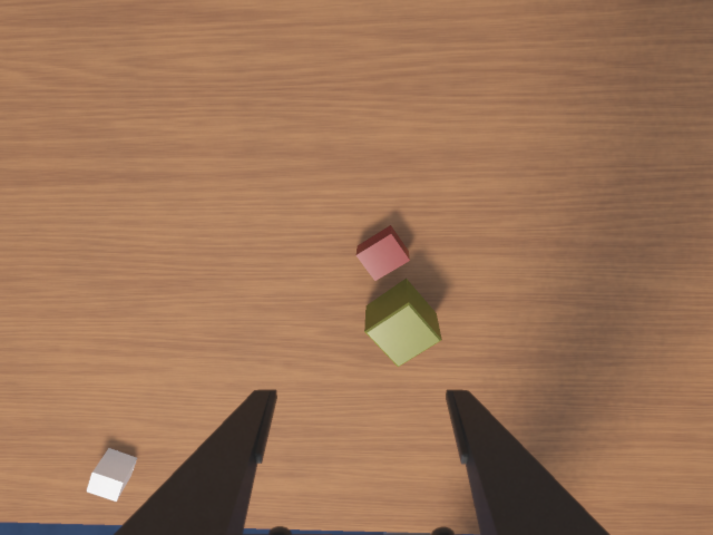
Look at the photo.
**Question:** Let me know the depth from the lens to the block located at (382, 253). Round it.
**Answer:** Around 33 centimetres.

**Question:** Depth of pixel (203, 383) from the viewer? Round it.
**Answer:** Around 41 centimetres.

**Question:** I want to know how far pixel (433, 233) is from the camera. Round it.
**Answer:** Around 34 centimetres.

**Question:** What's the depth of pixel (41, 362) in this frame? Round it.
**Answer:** Around 41 centimetres.

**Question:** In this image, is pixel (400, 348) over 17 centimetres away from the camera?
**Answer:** Yes.

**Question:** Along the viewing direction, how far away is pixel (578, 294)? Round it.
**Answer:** Around 36 centimetres.

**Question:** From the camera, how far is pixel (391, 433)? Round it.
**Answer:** Around 43 centimetres.

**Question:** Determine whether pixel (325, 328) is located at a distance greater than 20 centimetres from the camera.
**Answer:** Yes.

